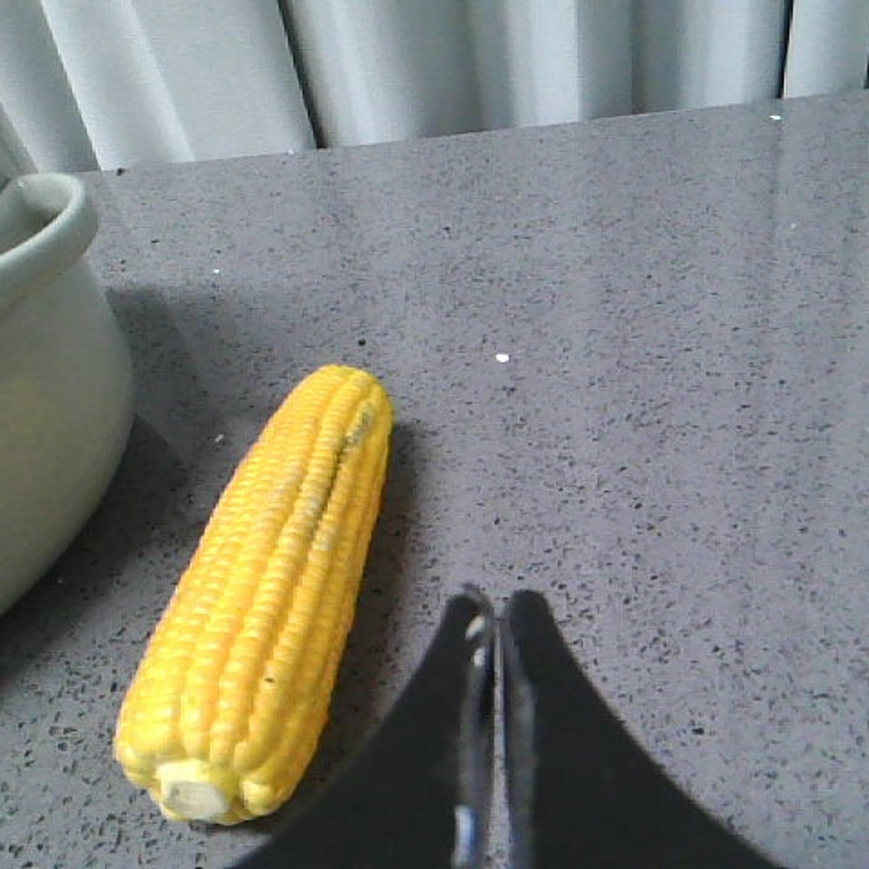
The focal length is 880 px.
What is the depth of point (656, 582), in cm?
27.2
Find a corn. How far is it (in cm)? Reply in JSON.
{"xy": [225, 705], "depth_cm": 20.4}
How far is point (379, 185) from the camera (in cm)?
52.0
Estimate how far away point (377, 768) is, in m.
0.075
